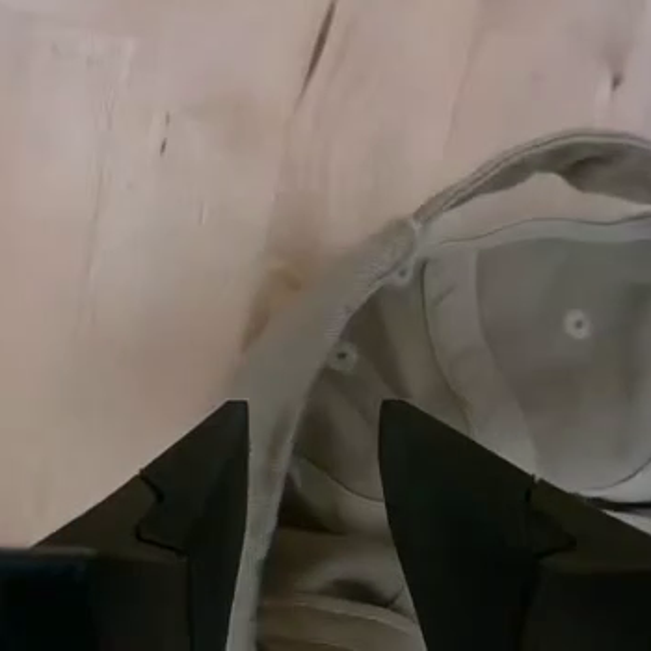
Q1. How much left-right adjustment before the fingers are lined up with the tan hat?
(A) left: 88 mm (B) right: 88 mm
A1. (B) right: 88 mm

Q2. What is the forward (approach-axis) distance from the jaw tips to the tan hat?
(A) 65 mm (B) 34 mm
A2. (A) 65 mm

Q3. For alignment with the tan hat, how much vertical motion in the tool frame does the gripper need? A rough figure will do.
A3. up: 2 mm

